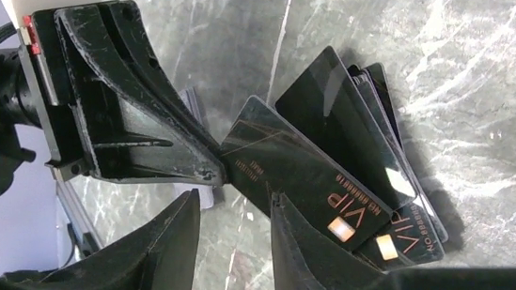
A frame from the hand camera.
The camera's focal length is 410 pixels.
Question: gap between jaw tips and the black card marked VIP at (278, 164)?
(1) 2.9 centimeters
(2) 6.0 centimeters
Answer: (2) 6.0 centimeters

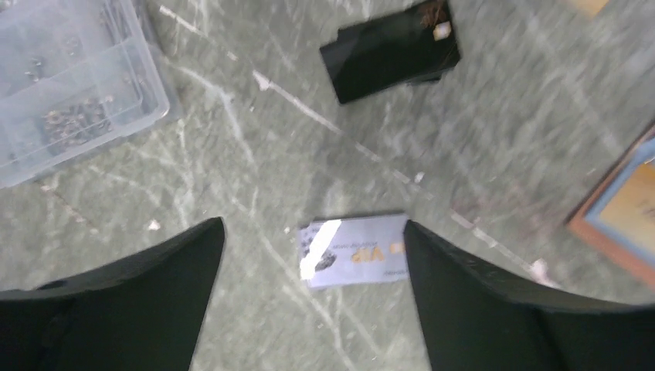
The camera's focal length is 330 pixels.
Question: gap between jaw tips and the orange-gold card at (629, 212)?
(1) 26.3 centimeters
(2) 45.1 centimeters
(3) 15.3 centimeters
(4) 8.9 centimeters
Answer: (1) 26.3 centimeters

